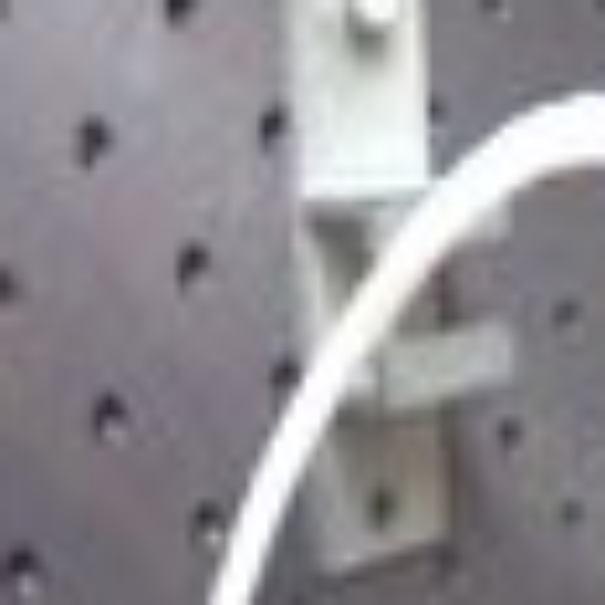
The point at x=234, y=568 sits 18 cm from the camera.
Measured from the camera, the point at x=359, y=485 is 21 cm away.
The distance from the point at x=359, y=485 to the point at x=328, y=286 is 3 cm.
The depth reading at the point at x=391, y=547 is 21 cm.
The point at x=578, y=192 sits 24 cm from the camera.
